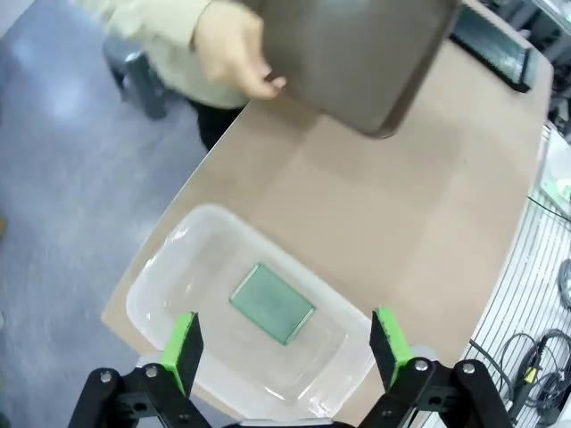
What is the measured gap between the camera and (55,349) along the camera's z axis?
1204 millimetres

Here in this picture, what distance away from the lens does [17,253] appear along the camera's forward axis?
1277 mm

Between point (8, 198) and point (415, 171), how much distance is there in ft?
6.419

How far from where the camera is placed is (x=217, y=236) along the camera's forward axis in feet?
1.700

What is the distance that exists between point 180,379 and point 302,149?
0.489 meters

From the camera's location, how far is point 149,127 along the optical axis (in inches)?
56.44

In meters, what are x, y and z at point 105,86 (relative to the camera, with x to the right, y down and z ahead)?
(-0.984, -0.722, 1.463)

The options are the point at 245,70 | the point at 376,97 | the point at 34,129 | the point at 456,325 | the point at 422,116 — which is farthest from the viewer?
the point at 34,129

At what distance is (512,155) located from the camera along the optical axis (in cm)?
58.7

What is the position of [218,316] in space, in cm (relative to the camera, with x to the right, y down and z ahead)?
(-11.0, 15.7, 49.6)

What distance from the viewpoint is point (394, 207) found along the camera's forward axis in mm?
546

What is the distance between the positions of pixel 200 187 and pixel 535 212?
0.863m

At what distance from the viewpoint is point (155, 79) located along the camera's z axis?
4.632 ft

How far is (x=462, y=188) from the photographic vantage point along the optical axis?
562 millimetres

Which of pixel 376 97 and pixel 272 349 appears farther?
pixel 272 349

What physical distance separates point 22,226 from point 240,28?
1.696m

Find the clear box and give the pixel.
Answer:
(178, 259)
